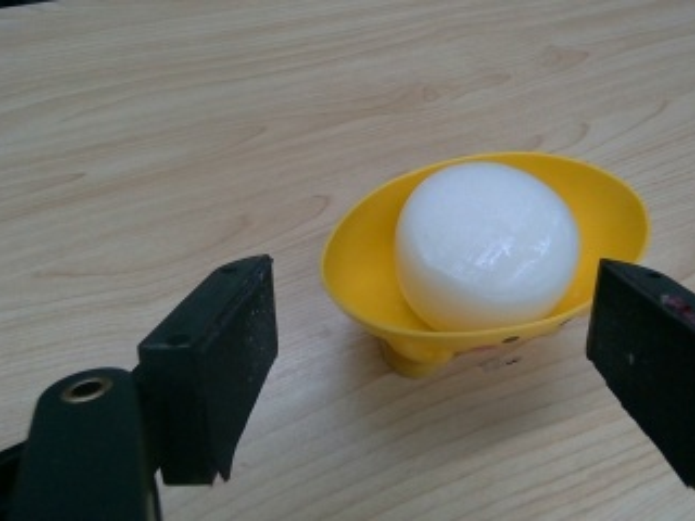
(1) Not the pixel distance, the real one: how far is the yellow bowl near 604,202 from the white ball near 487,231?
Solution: About 6.6 cm.
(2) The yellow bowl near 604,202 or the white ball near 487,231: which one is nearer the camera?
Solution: The white ball.
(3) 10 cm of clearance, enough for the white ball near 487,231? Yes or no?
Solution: Yes.
